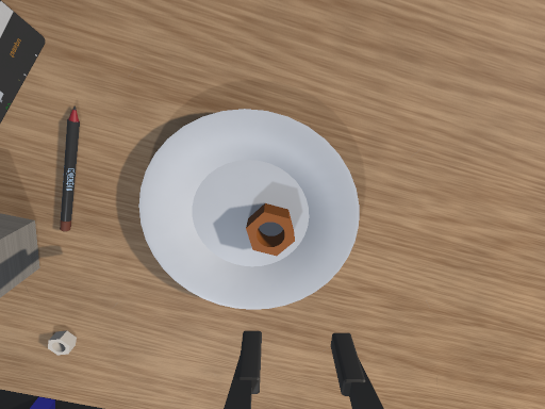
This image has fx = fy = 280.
From this vantage point, how far off is the spot at column 154, row 308? -> 0.260 meters, roughly.
For the log: distance between the nut near column 268, row 241 and the spot at column 67, row 151? -> About 0.156 meters apart.
how far away is the pen near column 69, row 170 from the plate near column 233, row 184 -> I get 0.118 meters.
At what distance from the camera does the nut near column 268, row 241 appear? -> Roughly 0.217 meters.
What is the distance between the camera and the spot at column 113, row 1? -> Somewhere near 0.171 meters.
